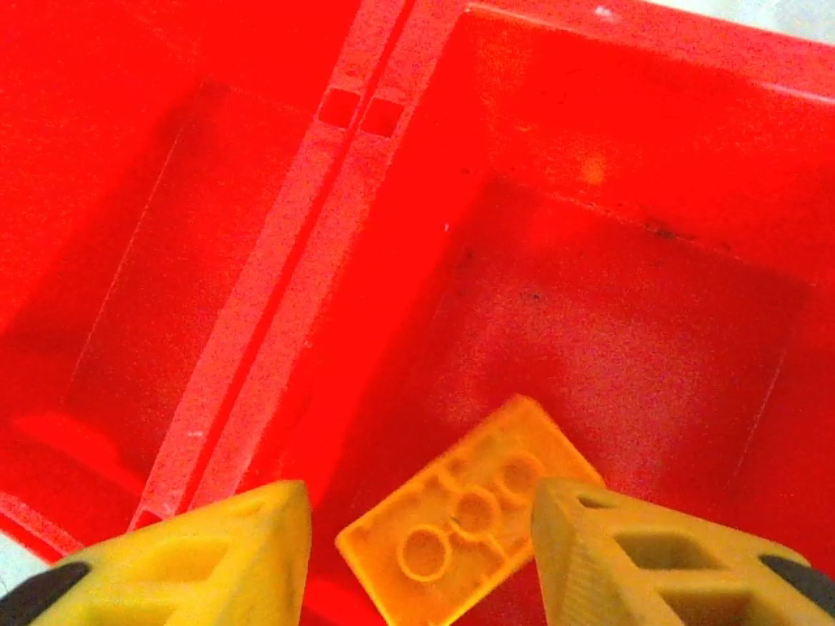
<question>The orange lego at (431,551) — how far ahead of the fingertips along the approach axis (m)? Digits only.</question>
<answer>0.016</answer>
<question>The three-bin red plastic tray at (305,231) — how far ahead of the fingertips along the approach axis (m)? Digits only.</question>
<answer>0.027</answer>
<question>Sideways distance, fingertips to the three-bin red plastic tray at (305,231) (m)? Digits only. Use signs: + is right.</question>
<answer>-0.022</answer>
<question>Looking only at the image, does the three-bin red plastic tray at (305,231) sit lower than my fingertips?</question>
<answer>no</answer>
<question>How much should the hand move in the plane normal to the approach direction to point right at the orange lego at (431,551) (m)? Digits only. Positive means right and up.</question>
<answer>(0.003, -0.031)</answer>
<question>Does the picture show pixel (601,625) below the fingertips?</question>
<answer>yes</answer>
